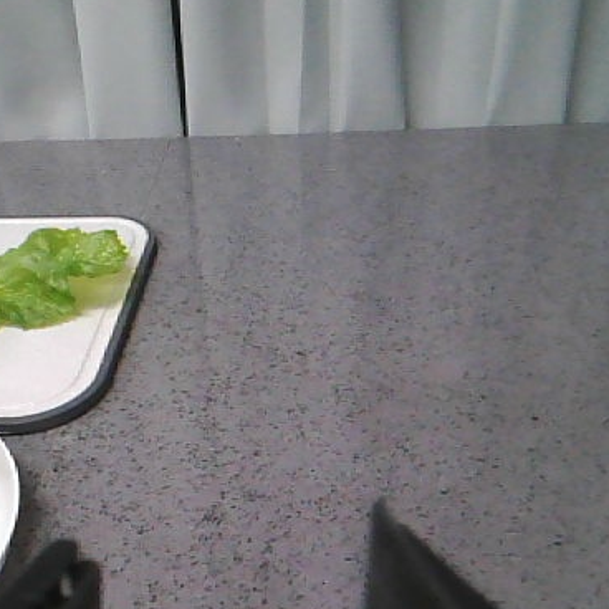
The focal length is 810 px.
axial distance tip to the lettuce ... 378 millimetres
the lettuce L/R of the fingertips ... left
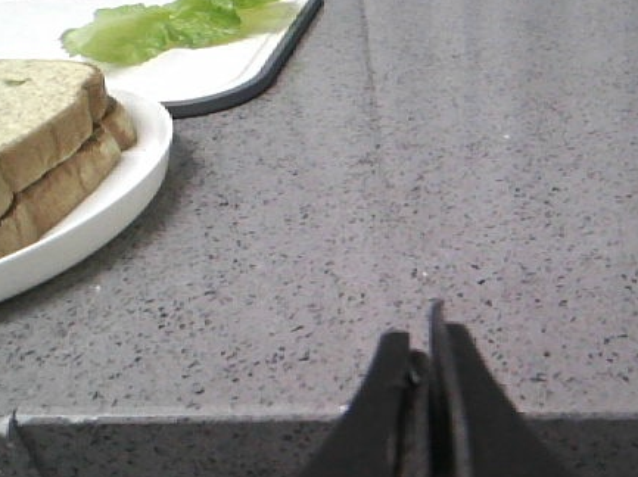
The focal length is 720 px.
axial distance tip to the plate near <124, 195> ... 156 millimetres
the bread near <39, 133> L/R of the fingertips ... left
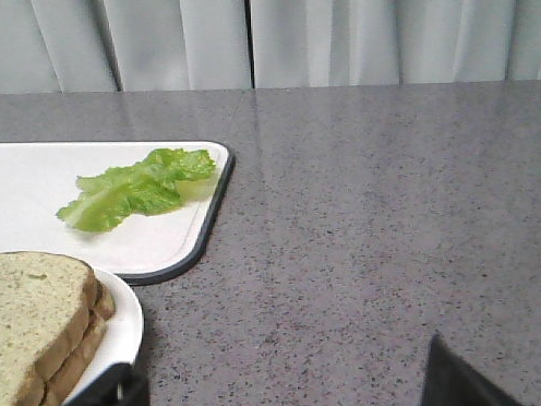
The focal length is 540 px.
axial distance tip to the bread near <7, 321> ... 193 millimetres
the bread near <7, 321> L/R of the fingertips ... left
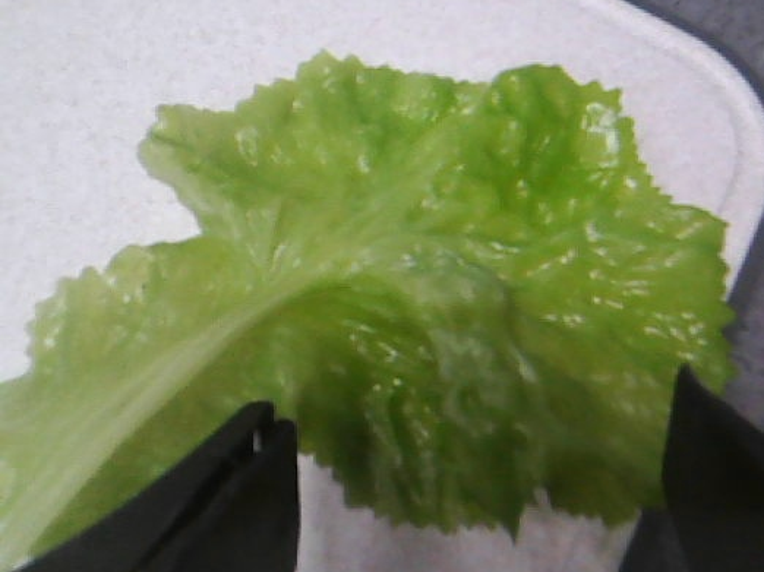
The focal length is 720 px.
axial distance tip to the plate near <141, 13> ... 97 millimetres
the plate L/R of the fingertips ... left
